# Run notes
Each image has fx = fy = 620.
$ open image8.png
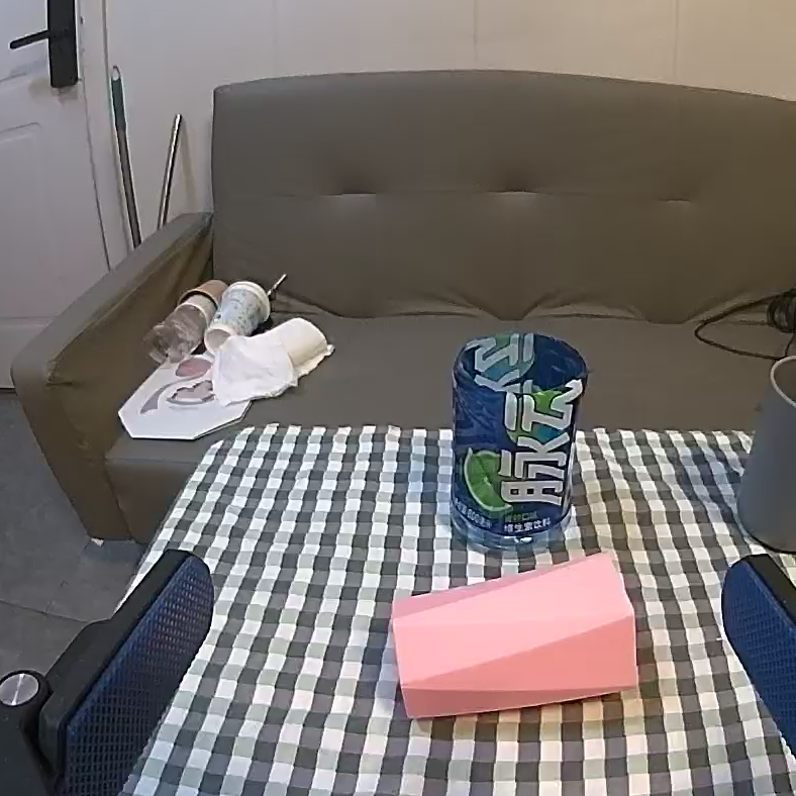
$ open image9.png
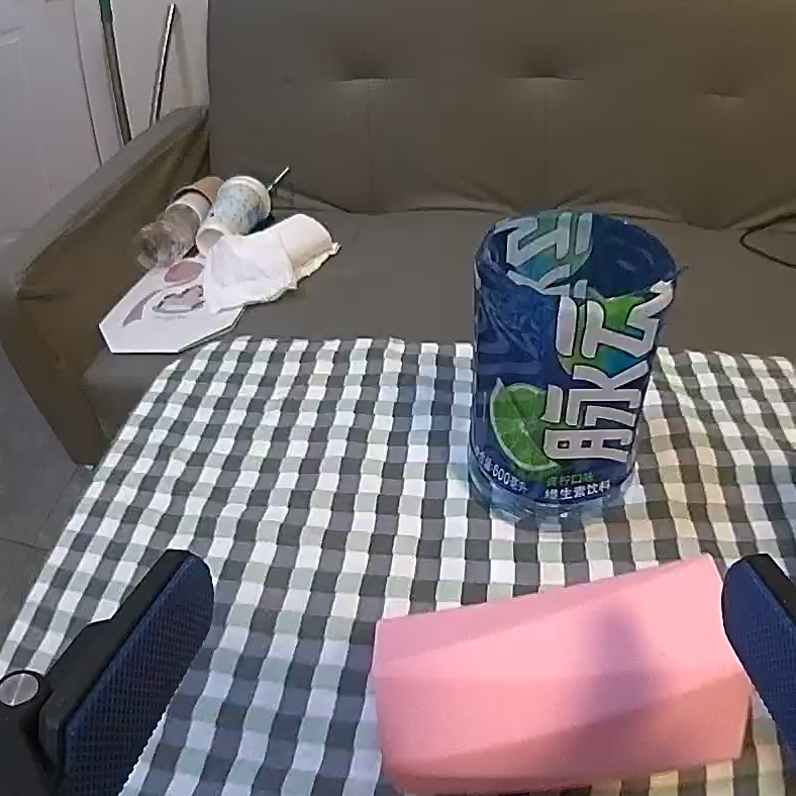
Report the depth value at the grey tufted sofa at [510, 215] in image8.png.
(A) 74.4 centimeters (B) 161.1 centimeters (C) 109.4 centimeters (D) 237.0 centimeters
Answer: (C)
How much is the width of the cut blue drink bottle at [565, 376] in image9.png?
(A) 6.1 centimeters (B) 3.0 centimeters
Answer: (A)
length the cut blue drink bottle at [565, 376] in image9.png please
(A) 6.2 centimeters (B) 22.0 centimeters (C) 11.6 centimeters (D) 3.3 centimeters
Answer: (C)
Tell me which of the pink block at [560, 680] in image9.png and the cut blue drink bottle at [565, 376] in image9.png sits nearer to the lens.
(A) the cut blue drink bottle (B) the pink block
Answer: (B)
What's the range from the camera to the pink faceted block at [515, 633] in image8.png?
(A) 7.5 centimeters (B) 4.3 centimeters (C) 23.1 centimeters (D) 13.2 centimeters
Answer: (C)
